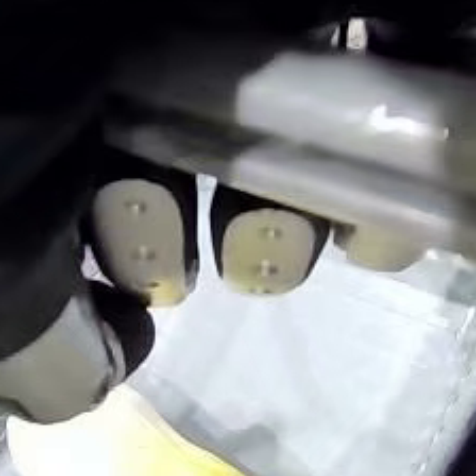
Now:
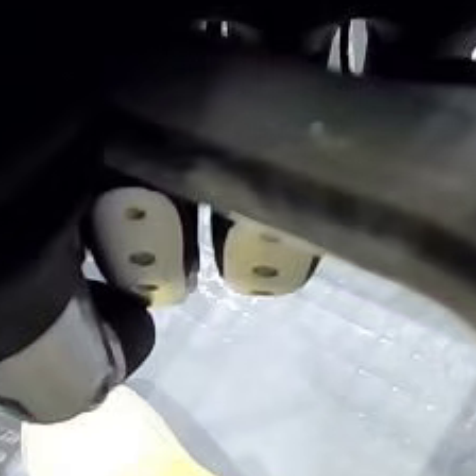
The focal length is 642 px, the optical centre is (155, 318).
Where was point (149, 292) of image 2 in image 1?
on the gripper
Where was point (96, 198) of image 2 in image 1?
on the gripper
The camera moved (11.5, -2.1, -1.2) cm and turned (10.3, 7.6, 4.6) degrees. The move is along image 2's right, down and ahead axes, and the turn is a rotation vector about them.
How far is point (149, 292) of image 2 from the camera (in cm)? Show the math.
Same point in image 1: it moves with the camera, so can't triangulate
Depth by eye ~ 10.8 cm
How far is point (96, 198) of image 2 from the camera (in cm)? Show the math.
Same point in image 1: it moves with the camera, so can't triangulate
Depth by eye ~ 8.2 cm
